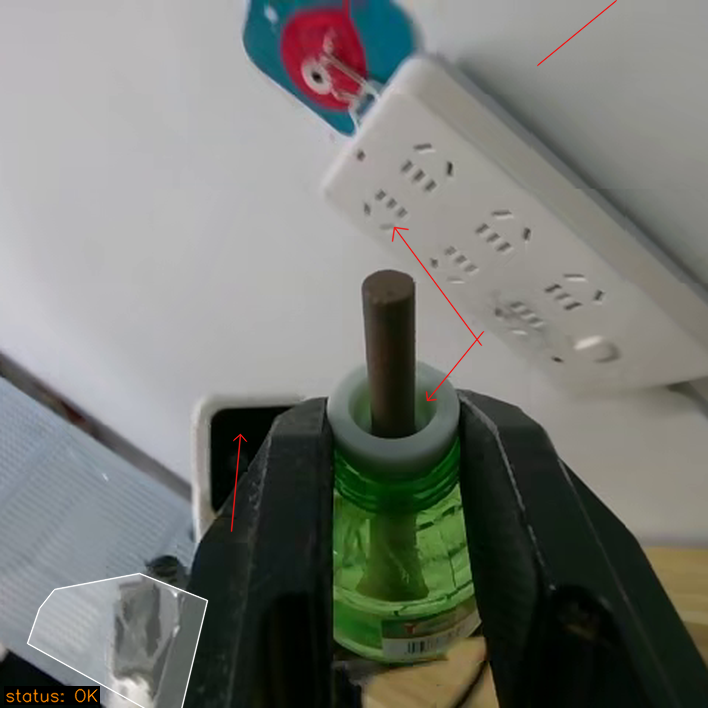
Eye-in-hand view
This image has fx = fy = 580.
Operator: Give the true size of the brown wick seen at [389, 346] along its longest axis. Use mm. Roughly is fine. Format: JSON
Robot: {"value_mm": 25}
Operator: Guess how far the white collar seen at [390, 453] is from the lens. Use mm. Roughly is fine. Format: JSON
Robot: {"value_mm": 84}
